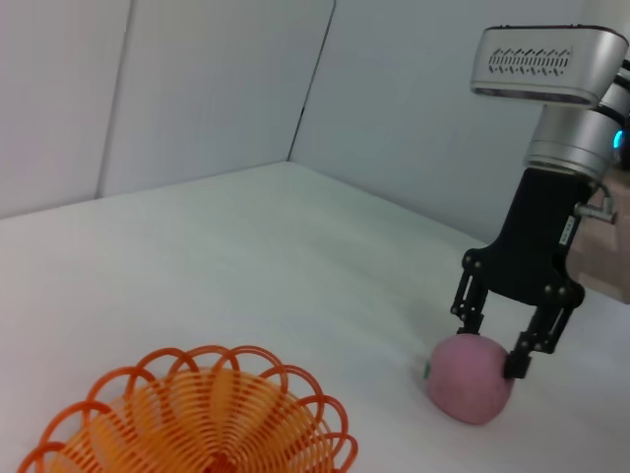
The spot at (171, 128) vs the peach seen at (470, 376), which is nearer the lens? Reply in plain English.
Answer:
The peach seen at (470, 376) is closer to the camera.
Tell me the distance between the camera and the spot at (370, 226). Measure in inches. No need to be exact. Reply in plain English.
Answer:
It's 32 inches away.
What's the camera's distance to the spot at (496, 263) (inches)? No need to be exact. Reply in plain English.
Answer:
Roughly 17 inches from the viewpoint.
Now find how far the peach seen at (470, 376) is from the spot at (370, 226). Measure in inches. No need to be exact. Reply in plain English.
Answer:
Estimated: 15 inches.
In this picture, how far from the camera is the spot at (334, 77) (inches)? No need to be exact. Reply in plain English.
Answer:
Roughly 37 inches.
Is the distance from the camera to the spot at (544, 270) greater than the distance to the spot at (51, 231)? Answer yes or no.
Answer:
no
